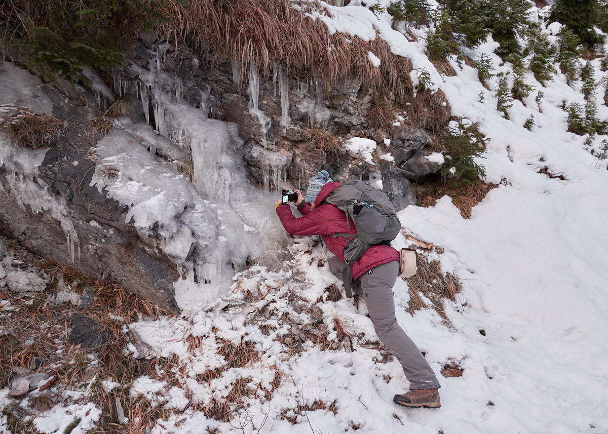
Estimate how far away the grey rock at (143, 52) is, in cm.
443.4
